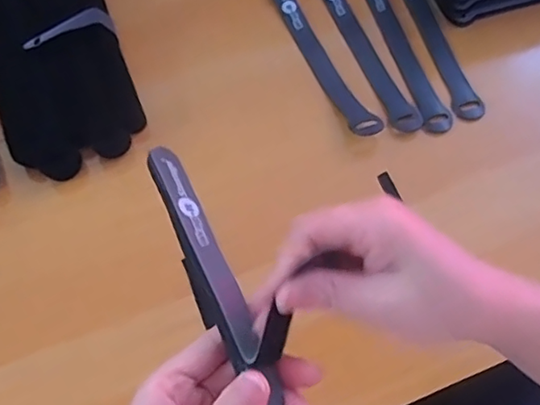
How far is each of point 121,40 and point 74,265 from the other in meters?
0.208

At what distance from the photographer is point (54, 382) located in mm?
392

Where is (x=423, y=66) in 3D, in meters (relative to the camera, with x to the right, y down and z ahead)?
(0.136, -0.120, 0.492)

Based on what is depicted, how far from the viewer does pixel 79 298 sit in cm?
42.1

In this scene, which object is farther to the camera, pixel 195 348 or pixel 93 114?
pixel 93 114

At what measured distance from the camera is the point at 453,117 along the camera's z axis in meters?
0.470

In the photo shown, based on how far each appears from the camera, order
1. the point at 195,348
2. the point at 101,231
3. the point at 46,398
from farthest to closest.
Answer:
the point at 101,231, the point at 46,398, the point at 195,348

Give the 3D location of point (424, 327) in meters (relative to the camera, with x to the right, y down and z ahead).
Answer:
(0.070, 0.057, 0.257)

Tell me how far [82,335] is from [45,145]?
0.150m

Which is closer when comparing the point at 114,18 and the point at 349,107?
the point at 349,107

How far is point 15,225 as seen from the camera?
0.439 m

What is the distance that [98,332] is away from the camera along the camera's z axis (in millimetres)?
412

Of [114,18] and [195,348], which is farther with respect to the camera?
[114,18]

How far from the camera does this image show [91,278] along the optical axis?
1.406 feet

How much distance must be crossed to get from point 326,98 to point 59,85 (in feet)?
0.722

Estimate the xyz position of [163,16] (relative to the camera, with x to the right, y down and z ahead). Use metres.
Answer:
(-0.099, -0.173, 0.522)

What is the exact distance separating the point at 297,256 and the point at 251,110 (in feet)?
0.816

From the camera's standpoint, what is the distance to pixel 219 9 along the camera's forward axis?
1.715ft

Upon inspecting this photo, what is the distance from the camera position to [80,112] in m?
0.460

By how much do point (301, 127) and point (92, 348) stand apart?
0.767 feet

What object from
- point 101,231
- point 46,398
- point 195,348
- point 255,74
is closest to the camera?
point 195,348

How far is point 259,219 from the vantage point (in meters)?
0.447

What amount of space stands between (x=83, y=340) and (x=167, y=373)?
16.0 cm
